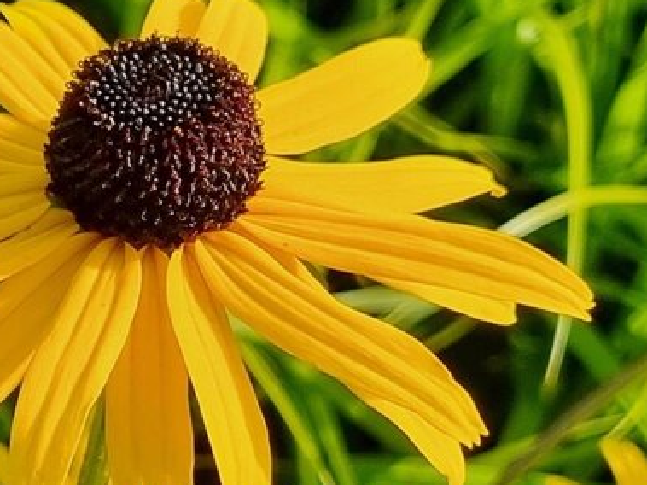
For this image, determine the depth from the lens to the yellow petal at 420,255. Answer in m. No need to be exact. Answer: That's 0.15 m.
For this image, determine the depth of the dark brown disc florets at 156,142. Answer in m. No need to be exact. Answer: That's 0.15 m.
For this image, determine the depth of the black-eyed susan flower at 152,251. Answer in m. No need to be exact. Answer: That's 0.15 m.
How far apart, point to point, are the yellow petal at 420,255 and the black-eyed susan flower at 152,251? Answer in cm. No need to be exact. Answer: approx 2 cm
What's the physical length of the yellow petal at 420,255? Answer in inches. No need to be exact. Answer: I'd put the yellow petal at 420,255 at 1 in.
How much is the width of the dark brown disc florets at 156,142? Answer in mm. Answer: Somewhere near 16 mm.
